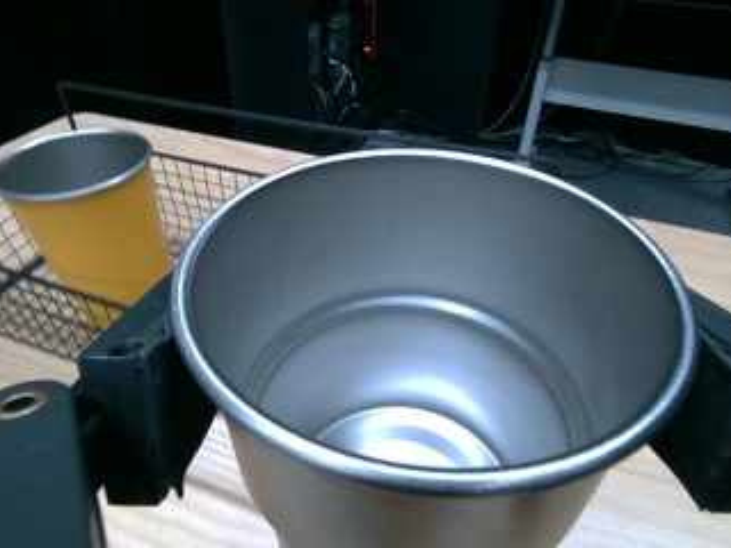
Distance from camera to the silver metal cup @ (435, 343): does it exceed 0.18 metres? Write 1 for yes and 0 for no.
0
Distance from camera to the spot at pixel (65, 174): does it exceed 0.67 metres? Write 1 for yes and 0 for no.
0
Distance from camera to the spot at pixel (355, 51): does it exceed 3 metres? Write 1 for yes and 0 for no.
0
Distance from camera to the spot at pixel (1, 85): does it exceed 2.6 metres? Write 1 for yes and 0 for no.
0
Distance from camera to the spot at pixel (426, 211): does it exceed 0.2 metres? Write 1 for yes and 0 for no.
0
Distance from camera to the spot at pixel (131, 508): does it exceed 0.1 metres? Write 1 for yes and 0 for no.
1
